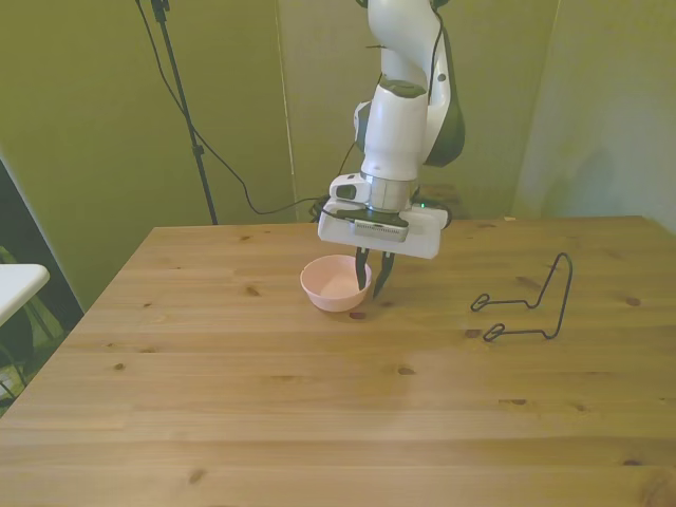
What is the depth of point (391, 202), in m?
0.620
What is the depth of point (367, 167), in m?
0.620
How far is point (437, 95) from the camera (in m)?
0.699
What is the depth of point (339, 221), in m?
0.672
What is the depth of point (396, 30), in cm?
71.2
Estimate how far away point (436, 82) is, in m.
0.701
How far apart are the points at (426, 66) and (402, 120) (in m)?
0.231
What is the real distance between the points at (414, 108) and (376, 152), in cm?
7.8
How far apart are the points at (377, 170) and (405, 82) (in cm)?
12.9
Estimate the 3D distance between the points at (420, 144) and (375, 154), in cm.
6.7
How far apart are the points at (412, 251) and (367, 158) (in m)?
0.165
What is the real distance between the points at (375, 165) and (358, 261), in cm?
17.0
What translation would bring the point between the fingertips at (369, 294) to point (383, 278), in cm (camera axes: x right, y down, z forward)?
2.3, -3.0, -2.9
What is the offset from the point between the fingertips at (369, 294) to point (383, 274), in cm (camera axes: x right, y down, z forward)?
2.2, -3.7, -3.2
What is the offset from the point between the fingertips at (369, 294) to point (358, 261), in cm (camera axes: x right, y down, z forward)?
-2.0, -5.8, -3.3
